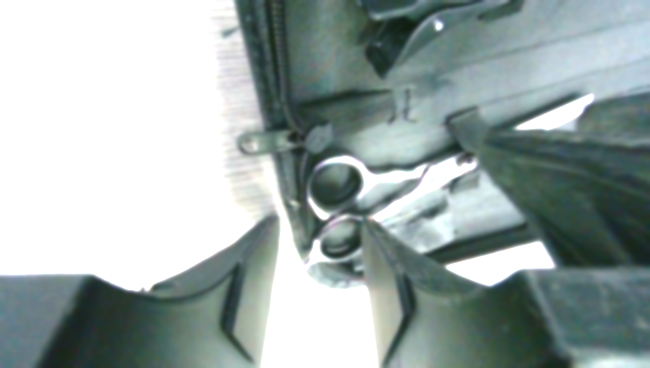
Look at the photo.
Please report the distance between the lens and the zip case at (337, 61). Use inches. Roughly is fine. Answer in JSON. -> {"answer_in": 5}
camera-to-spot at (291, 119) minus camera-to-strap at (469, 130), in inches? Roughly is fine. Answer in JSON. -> {"answer_in": -1}
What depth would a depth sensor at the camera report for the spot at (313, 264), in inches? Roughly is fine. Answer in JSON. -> {"answer_in": 6}
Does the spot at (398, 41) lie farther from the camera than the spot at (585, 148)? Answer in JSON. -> {"answer": true}
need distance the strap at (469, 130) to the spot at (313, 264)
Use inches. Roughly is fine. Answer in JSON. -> {"answer_in": 4}
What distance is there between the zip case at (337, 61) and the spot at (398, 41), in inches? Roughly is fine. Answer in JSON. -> {"answer_in": 1}
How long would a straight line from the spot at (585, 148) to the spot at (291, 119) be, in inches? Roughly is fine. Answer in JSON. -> {"answer_in": 4}
